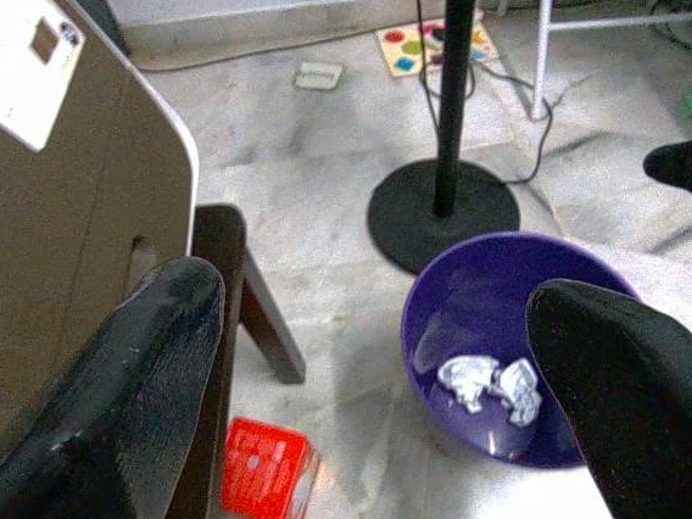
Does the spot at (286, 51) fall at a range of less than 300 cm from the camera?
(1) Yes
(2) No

1

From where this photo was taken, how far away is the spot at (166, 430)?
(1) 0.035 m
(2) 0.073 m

2

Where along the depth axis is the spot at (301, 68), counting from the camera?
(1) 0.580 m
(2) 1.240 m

2

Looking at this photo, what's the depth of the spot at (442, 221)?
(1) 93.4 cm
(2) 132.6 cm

1

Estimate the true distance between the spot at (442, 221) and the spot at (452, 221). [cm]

1.8 cm.

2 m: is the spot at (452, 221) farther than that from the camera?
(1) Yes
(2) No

2

